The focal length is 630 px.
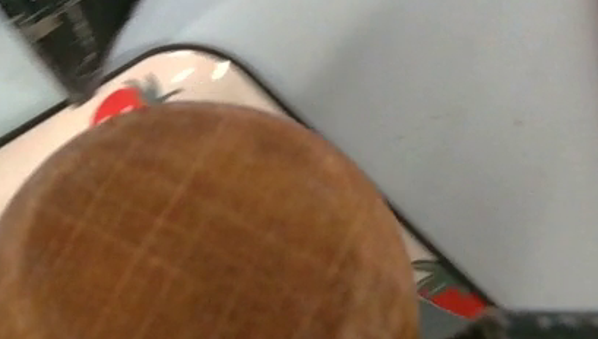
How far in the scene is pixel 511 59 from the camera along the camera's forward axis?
1.454 feet

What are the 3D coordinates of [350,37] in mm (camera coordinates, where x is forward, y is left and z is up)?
(407, -32, 85)

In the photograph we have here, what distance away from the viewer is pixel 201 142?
0.073m

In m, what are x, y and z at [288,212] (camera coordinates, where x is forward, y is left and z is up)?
(0.069, 0.001, -0.005)

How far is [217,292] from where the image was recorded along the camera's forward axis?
0.062 metres

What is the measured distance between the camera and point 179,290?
0.200 ft

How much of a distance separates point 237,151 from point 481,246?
30.8 cm

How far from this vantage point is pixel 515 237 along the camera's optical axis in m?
0.370

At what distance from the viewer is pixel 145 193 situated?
6.7 cm

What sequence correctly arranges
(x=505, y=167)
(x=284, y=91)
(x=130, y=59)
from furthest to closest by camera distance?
1. (x=505, y=167)
2. (x=284, y=91)
3. (x=130, y=59)

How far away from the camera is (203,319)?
0.060 metres

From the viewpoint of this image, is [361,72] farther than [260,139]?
Yes

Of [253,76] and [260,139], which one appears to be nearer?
[260,139]

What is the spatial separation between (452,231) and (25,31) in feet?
0.803

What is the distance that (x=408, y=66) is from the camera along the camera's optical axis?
1.345 ft

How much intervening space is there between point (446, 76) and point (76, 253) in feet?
1.242

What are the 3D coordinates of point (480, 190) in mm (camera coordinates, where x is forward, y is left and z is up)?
(378, -102, -11)

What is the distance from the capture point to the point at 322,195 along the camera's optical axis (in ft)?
0.235

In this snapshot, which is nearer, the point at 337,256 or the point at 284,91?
the point at 337,256

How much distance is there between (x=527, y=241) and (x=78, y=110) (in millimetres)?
255

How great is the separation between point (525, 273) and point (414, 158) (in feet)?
0.276

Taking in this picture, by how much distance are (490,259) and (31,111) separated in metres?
0.256

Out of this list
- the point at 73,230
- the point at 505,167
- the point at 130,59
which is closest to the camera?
the point at 73,230
